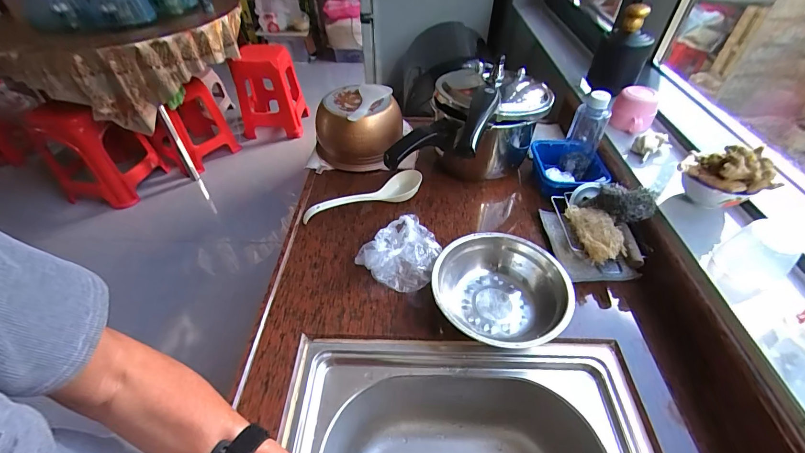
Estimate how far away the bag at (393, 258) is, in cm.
56.6
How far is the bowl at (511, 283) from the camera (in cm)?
50.5
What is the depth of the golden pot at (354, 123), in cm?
77.3
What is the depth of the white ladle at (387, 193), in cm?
67.5
